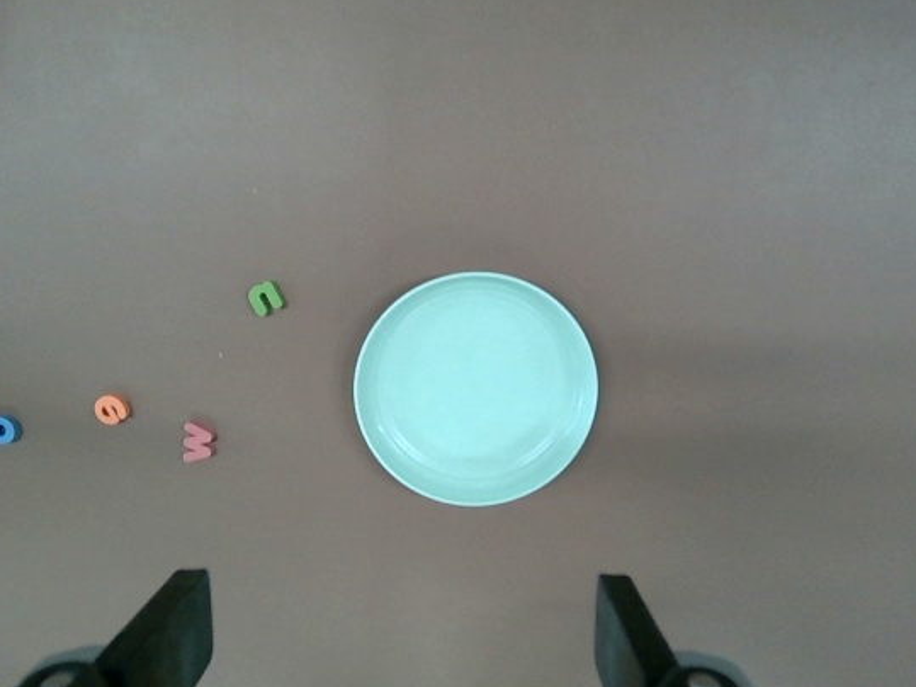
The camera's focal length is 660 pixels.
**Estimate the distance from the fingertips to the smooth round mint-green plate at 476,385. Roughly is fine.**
0.39 metres.

